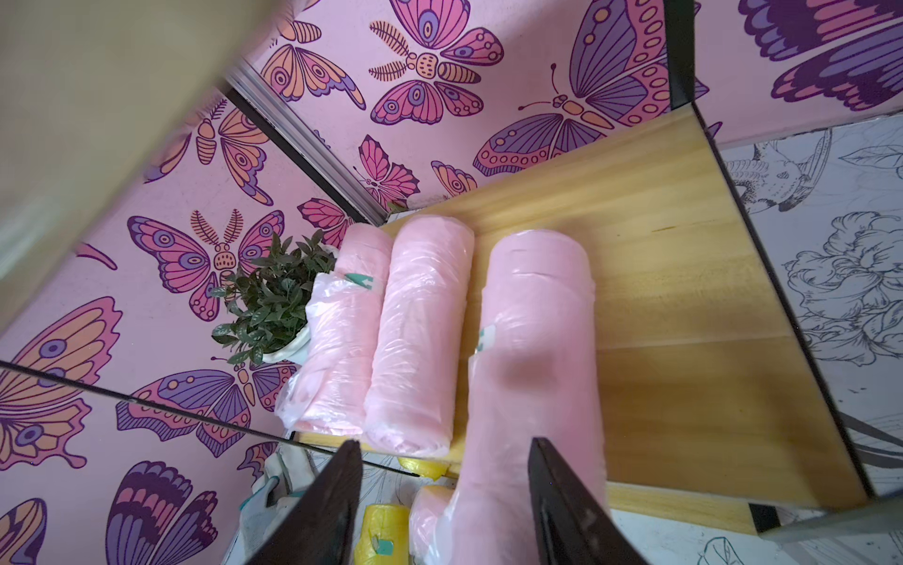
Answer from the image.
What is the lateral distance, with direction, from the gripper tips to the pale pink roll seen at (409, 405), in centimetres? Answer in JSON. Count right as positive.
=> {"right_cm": -1.6}
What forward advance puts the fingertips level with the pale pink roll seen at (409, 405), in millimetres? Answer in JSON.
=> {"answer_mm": 42}
